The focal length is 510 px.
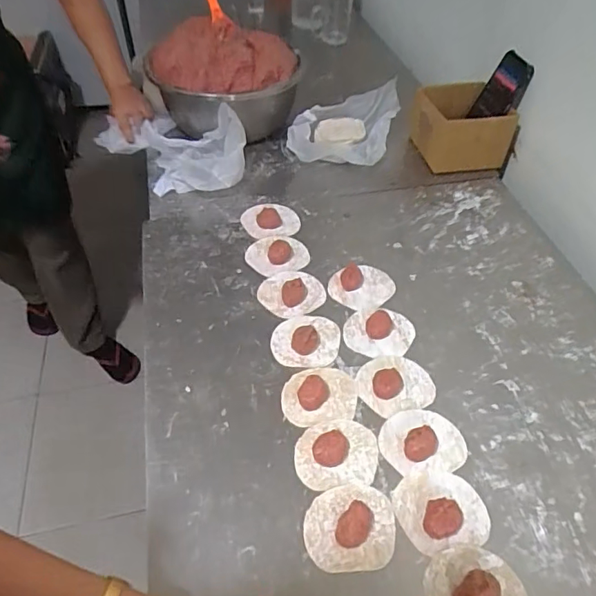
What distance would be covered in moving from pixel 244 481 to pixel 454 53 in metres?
1.246

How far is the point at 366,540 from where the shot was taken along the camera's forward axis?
481 millimetres

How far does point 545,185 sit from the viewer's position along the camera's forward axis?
0.759m

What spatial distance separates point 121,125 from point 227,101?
0.228 metres

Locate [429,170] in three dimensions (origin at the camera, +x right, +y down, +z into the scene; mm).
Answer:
(227, -221, 869)

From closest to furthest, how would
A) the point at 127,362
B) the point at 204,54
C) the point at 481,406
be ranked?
1. the point at 481,406
2. the point at 204,54
3. the point at 127,362

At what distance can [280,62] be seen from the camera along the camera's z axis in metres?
0.895

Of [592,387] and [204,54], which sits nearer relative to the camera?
[592,387]

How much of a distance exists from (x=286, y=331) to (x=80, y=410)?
3.858 ft

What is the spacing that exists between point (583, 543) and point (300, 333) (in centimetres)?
35.9

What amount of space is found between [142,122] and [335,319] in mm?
536

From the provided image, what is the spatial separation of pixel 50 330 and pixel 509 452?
1.454 m

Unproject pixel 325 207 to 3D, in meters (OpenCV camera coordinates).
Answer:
(0.045, -0.147, 0.817)

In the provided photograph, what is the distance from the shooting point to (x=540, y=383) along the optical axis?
598mm

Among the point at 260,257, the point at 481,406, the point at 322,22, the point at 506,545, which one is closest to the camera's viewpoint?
the point at 506,545

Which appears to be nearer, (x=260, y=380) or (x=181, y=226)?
(x=260, y=380)

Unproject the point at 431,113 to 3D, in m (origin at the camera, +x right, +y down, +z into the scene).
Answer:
(0.252, -0.347, 0.942)

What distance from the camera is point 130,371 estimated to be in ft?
5.092

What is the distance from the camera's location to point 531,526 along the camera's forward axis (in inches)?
19.48

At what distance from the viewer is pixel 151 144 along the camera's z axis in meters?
0.934

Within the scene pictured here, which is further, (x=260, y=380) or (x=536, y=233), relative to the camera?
(x=536, y=233)

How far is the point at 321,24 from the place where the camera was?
3.758 feet

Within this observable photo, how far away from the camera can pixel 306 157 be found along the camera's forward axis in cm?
87.9
